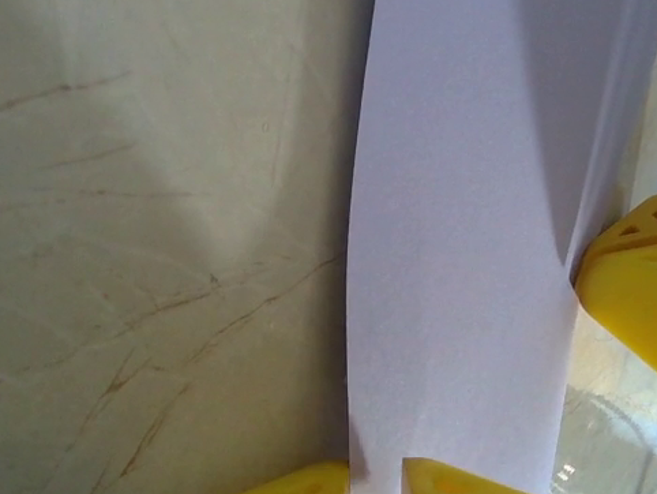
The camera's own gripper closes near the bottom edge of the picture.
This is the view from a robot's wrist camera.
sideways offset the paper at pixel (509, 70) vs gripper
24 millimetres to the right.

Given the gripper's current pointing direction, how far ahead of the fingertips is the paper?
Roughly 34 millimetres.

